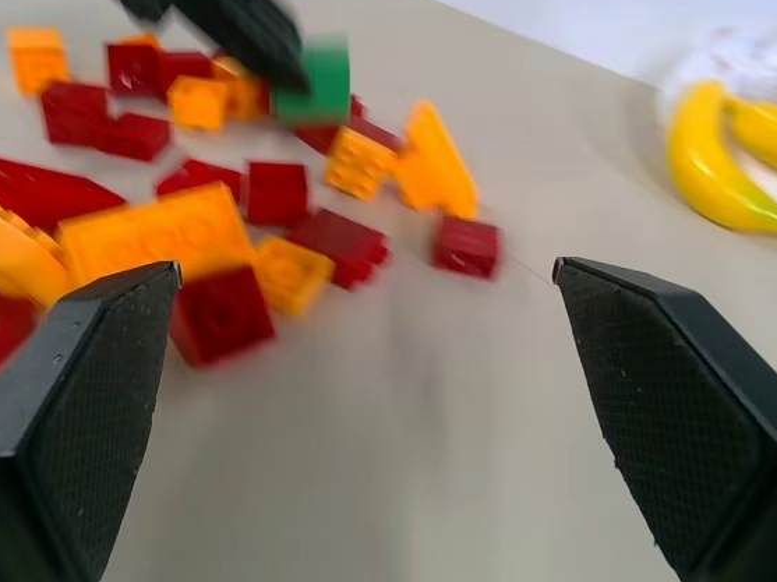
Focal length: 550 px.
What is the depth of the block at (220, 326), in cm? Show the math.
True size ≈ 2.8 cm
Edges: (204, 276), (230, 354)
Size in the image = sqrt((230 - 204)^2 + (354 - 276)^2) = 82 px
Distance = focal length * true size / size in the image = 550 * 2.8 / 82 = 18.8 cm
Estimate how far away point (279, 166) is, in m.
0.258
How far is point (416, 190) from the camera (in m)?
0.289
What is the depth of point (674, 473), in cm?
7.0
